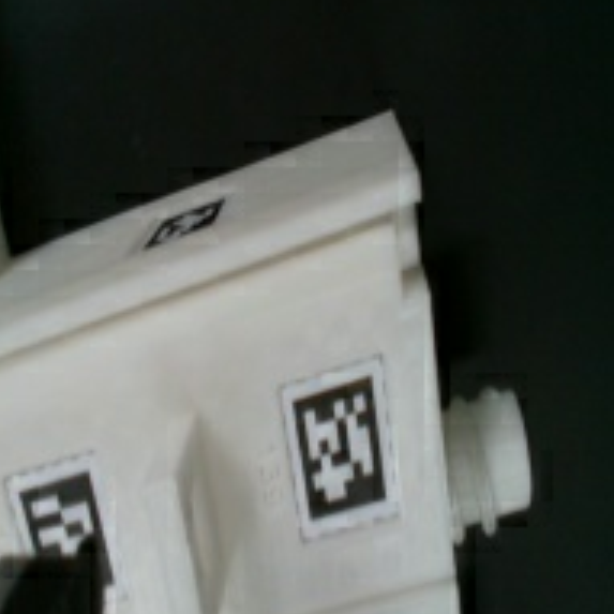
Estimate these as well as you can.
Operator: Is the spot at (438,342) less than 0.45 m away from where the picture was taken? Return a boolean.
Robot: true
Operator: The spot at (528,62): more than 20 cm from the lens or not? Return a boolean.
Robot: false
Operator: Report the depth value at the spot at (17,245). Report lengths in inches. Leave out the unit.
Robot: 7
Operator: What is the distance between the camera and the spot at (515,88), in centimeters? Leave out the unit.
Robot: 16
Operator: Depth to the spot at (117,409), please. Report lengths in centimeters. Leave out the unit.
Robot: 13
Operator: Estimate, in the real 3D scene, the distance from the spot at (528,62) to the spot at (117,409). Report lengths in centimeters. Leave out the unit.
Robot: 14
